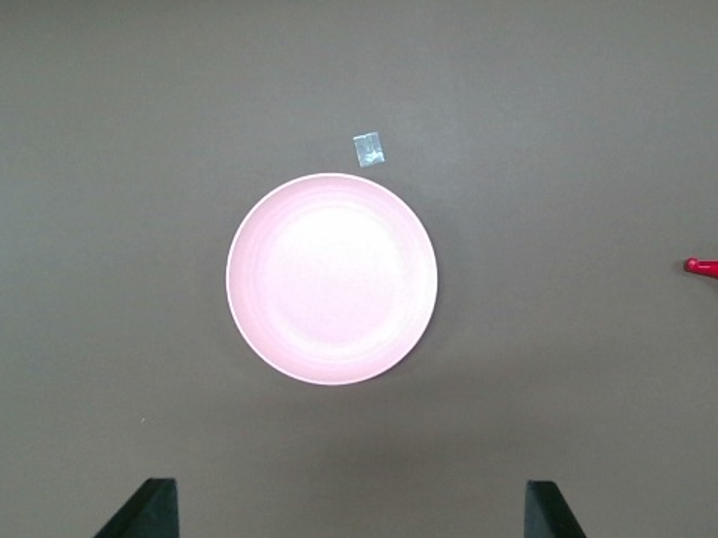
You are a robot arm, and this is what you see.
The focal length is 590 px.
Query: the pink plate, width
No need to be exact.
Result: ~0.19 meters.
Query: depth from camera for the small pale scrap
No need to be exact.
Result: ~0.56 meters.
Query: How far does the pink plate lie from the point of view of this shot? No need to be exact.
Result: ~0.56 meters.
